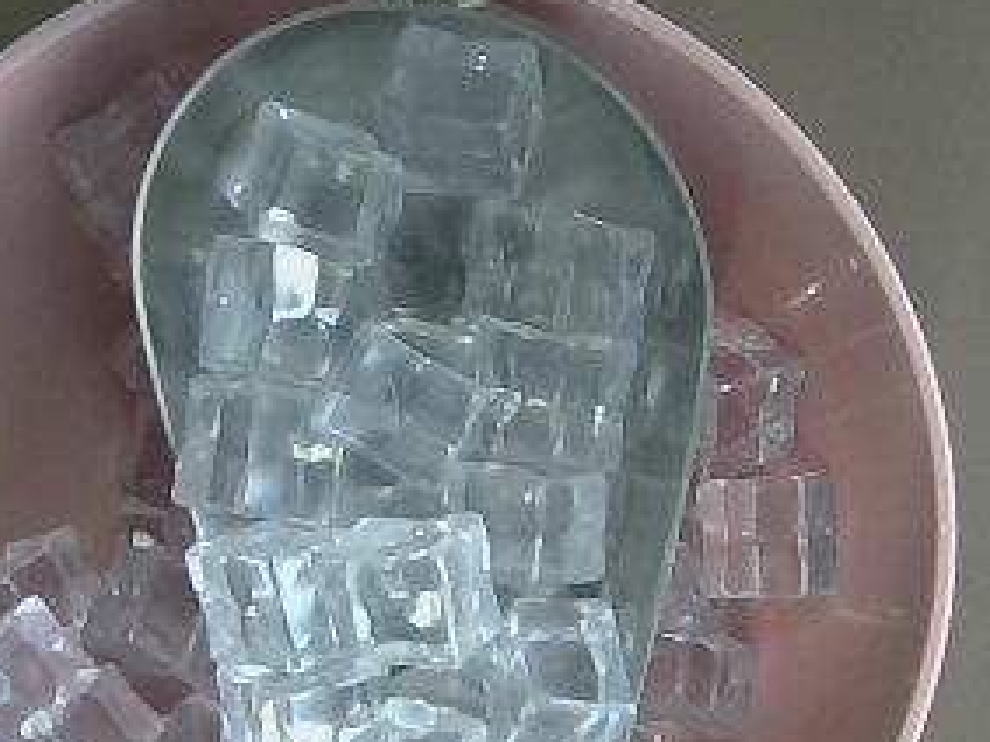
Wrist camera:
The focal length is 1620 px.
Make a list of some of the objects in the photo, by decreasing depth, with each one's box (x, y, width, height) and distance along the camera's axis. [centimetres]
1. clear ice cube: [637, 630, 119, 112], 32.9 cm
2. clear ice cube: [703, 318, 105, 158], 31.8 cm
3. clear ice cube: [686, 472, 150, 126], 31.7 cm
4. clear ice cube: [49, 70, 129, 214], 30.0 cm
5. clear ice cube: [455, 462, 154, 130], 28.3 cm
6. clear ice cube: [199, 234, 172, 148], 28.1 cm
7. clear ice cube: [465, 203, 189, 137], 27.9 cm
8. clear ice cube: [217, 98, 185, 164], 27.8 cm
9. clear ice cube: [374, 21, 172, 179], 27.3 cm

